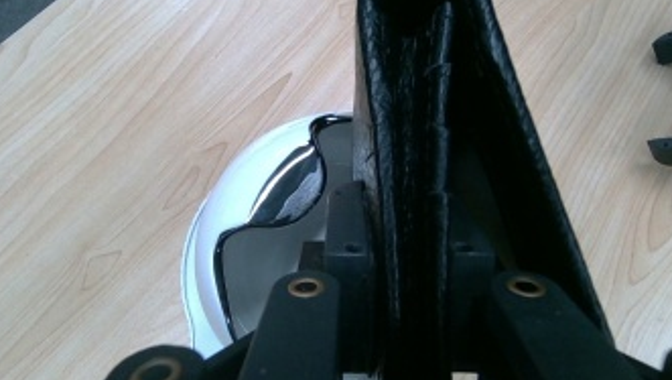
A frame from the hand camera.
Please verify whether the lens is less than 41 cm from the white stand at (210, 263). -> Yes.
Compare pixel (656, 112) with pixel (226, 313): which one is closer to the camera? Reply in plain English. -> Looking at pixel (656, 112) and pixel (226, 313), what sits nearer the lens is pixel (226, 313).
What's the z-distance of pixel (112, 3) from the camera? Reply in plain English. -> The camera is separated from pixel (112, 3) by 33.8 cm.
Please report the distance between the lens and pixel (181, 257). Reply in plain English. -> The distance from the camera to pixel (181, 257) is 27.9 cm.
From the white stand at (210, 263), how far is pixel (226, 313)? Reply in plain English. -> Pixel (226, 313) lies at a distance from the white stand at (210, 263) of about 2.1 cm.
